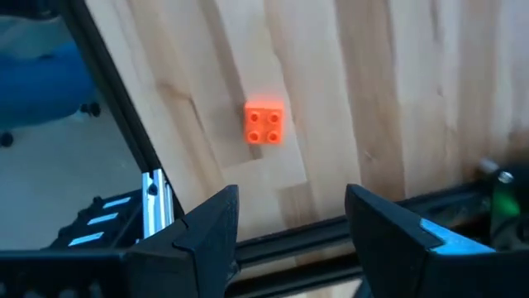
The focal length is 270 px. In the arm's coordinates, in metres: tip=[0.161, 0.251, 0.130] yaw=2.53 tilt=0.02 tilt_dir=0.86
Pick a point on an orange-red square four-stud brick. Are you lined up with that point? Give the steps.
Orange-red square four-stud brick: pixel (264, 124)
Where the gripper would land: (283, 117)
Offset right in the picture ≈ -0.015 m
Offset up in the picture ≈ -0.006 m
Picture right, in the arm's axes = (cos(yaw), sin(yaw)) = (cos(2.53), sin(2.53)) = (-0.819, 0.574)
Picture up, in the arm's axes = (-sin(yaw), cos(yaw)) = (-0.574, -0.819)
Move = offset right * picture right + offset up * picture up = -0.015 * (-0.819, 0.574) + (-0.006) * (-0.574, -0.819) = (0.016, -0.004) m
Goal = tip + move = (0.161, 0.251) + (0.016, -0.004) = (0.177, 0.247) m
Distance to move = sqrt(0.016^2 + (-0.004)^2) = 0.016 m
Lined up (within 0.02 m)? 0.016 < 0.02, so yes
